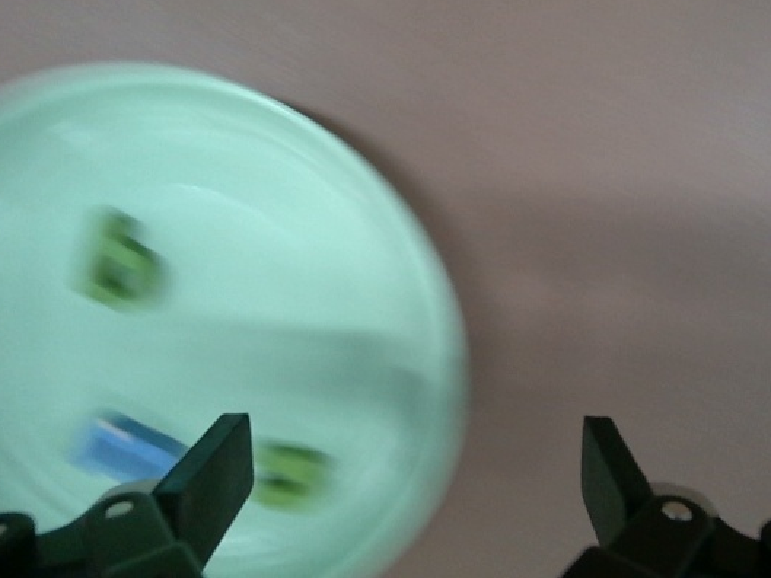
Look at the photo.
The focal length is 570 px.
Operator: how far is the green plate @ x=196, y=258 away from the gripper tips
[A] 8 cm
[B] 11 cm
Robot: B
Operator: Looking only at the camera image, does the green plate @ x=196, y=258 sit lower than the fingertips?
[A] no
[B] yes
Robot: A
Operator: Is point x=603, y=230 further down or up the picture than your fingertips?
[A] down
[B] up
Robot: B
